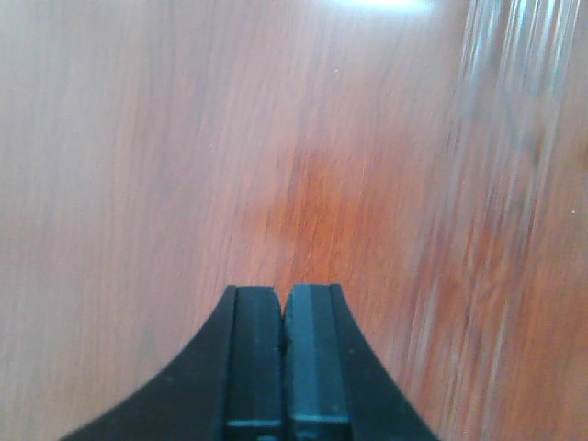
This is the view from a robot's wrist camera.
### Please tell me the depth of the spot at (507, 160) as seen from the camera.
25.4 centimeters.

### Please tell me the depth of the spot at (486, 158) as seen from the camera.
25.5 centimeters.

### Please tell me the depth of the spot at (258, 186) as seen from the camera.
27.7 centimeters.

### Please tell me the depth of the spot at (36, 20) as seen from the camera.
26.4 centimeters.

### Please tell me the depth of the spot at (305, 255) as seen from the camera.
28.2 centimeters.

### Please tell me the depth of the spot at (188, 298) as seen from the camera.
28.7 centimeters.

